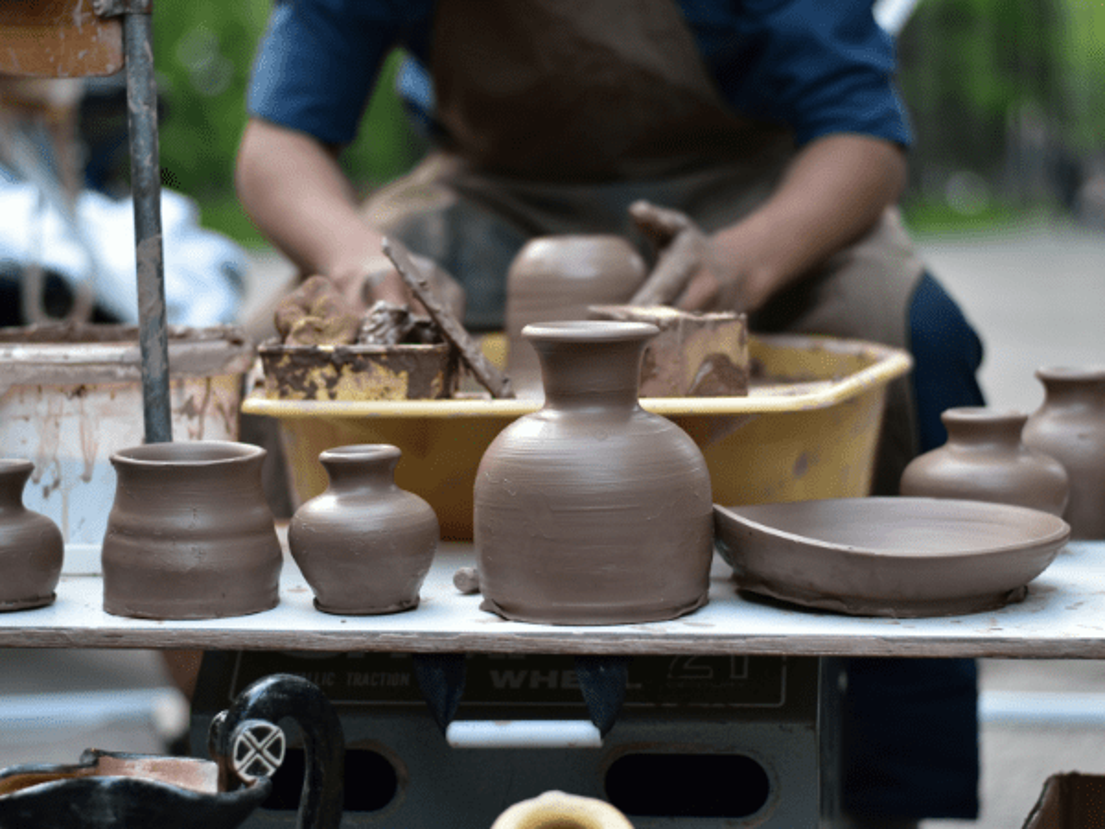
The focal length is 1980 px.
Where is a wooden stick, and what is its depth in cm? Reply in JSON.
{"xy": [446, 321], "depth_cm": 154.9}
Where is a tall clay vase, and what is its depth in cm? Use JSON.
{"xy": [592, 492], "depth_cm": 130.9}
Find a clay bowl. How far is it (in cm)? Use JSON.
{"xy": [888, 553], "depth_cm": 130.8}
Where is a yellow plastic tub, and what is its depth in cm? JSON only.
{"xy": [733, 435], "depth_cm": 154.7}
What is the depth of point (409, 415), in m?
1.504
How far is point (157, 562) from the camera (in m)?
1.338
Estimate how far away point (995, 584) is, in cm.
132.6
